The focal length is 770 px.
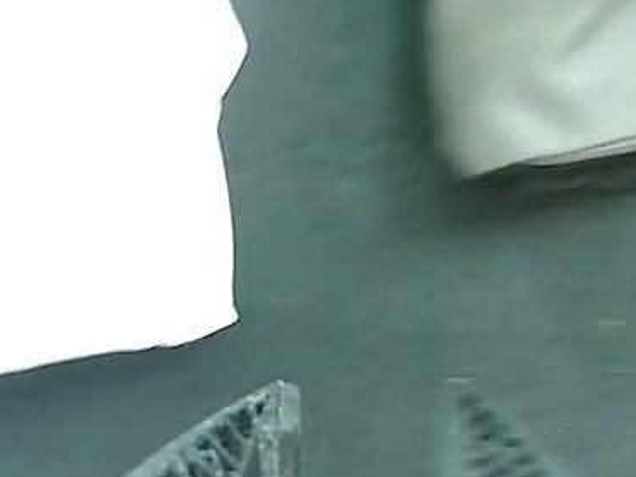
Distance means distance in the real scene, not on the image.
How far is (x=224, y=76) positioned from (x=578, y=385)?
0.140m

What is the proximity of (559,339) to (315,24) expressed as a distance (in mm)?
119

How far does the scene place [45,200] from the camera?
0.739 ft

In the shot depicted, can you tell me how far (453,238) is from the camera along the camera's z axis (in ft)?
0.753

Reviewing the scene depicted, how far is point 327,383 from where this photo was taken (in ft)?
0.742

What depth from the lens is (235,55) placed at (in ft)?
0.763

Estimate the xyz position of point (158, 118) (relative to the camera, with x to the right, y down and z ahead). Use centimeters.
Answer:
(-4.6, -3.4, 22.9)

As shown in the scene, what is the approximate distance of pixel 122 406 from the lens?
0.740 ft

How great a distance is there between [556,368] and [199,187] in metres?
0.119

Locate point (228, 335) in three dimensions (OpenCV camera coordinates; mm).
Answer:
(-27, 29, 227)

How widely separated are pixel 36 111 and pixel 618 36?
161mm

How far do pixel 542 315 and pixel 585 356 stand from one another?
18 millimetres

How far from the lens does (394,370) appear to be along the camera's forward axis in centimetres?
22.7

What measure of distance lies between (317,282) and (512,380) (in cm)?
6.5

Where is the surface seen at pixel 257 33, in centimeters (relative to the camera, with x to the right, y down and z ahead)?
(-1.8, -6.0, 23.4)

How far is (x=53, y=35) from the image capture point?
0.754ft

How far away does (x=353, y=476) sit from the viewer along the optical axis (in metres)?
0.224

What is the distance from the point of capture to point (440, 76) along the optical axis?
209mm
